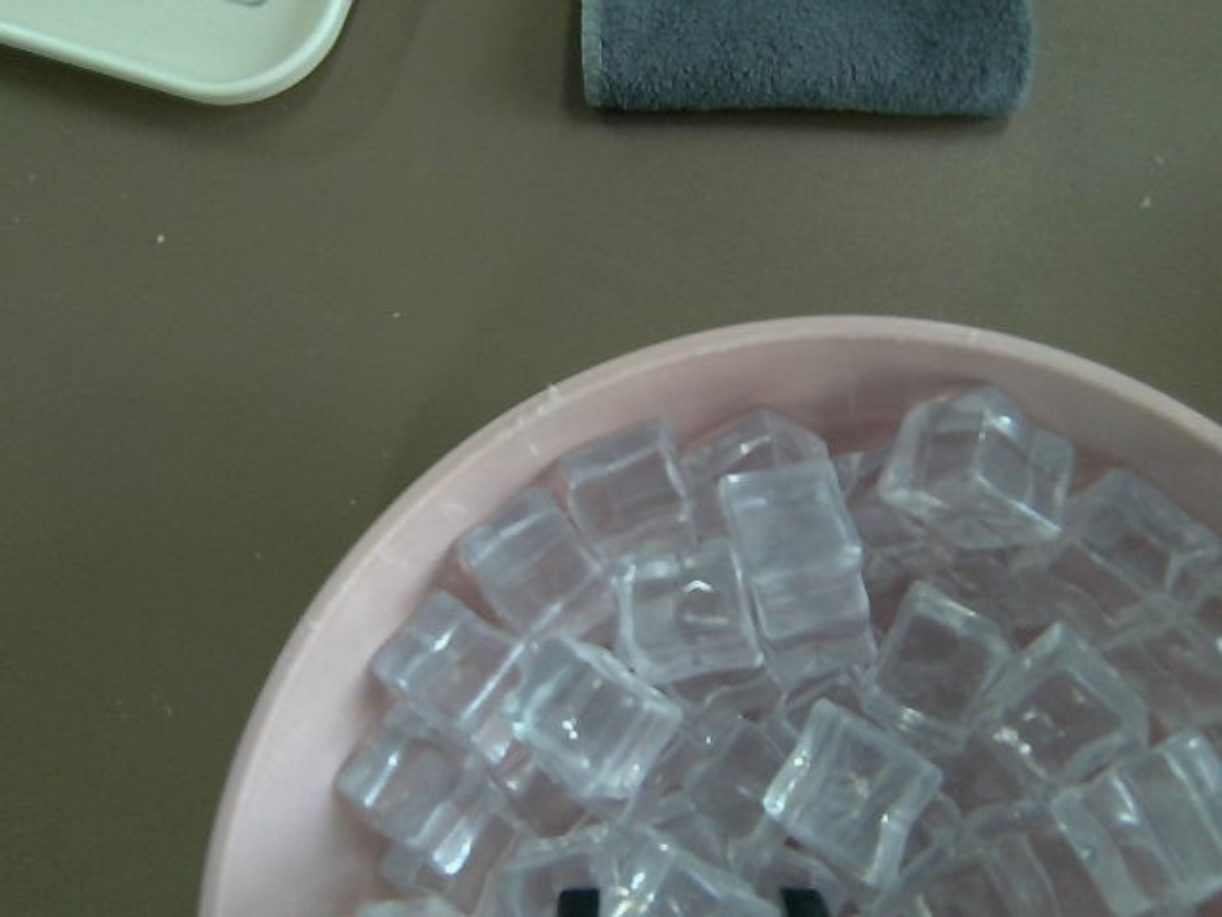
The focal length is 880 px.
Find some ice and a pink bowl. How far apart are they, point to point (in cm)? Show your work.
Ice: at (974, 469), depth ≈ 15.0 cm
Pink bowl: at (291, 854), depth ≈ 15.2 cm
Difference in the image plane ≈ 13.5 cm
Depth difference = 15.2 − 15.0 = 0.2 cm
Total distance = √(difference in the image plane² + depth difference²) = √(13.5² + 0.2²) = 13.5 cm
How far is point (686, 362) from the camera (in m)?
0.143
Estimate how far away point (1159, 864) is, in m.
0.151
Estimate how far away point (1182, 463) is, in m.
0.143
